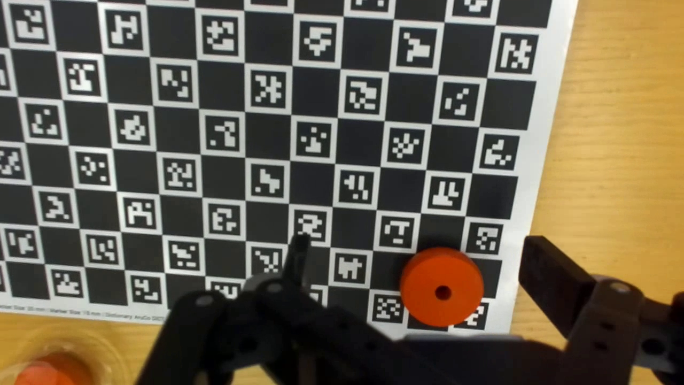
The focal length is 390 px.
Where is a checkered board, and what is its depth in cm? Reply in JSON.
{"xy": [316, 91], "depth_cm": 16.5}
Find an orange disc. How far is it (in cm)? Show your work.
Position in the image: (441, 268)
Edge pixels: (399, 287), (483, 287)
Span in the image = 483 - 399 = 84 px
Physical span ≈ 3.8 cm
Depth = focal length * physical span / span in the image = 390 * 3.8 / 84 = 17.6 cm
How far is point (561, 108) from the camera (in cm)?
17.7
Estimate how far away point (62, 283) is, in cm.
19.6
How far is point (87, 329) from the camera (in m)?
0.209
